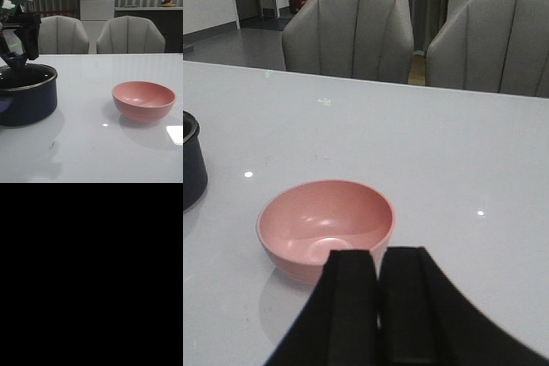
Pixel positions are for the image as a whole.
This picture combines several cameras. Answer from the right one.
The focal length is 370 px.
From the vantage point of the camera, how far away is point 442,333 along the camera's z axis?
0.07 m

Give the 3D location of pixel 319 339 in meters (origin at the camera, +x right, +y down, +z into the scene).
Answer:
(-0.009, 0.030, 0.074)

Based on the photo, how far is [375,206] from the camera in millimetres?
402

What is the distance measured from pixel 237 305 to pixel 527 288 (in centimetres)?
27.9

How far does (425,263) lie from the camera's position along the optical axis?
0.332ft

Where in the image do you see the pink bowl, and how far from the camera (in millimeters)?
(326, 221), 426 millimeters

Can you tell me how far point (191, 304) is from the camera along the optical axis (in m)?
0.36

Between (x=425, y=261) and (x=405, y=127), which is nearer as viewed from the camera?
(x=425, y=261)

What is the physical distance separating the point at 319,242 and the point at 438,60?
91.6cm

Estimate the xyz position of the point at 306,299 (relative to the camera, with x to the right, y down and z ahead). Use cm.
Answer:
(-5.6, 11.0, 35.9)

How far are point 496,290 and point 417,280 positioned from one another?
1.014 ft

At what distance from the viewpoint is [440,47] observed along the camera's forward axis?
1.15 m

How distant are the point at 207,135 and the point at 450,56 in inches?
31.98

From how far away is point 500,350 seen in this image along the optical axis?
69 millimetres

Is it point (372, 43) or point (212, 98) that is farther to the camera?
point (372, 43)

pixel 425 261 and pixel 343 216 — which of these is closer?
pixel 425 261

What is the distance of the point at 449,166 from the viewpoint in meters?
0.57

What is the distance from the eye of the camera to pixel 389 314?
0.08 m
